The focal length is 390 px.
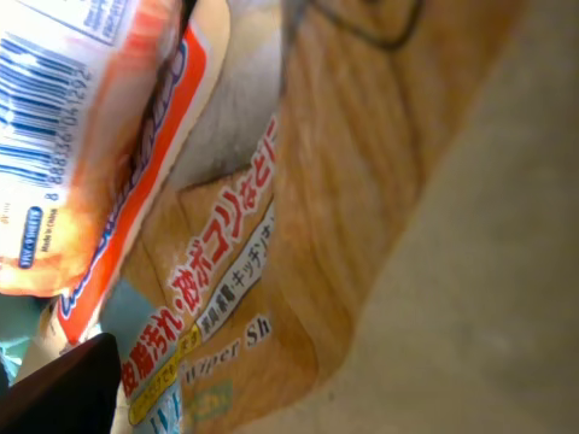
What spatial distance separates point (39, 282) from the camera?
0.08 meters

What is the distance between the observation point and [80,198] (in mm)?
72

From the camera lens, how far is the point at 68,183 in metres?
0.07

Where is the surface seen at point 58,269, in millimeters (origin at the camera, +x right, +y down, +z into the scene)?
(-48, 11, 79)

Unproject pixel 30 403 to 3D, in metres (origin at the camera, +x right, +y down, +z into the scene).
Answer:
(-0.043, 0.031, 0.062)

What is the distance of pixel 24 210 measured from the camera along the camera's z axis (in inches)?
2.70

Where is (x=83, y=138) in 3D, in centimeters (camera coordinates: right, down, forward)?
(-3.6, -1.4, 6.6)

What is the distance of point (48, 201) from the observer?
70mm

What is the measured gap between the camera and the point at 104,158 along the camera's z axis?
70mm

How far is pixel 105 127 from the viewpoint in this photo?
2.62 inches

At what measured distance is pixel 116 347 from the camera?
0.303 feet

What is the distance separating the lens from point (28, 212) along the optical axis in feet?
0.23
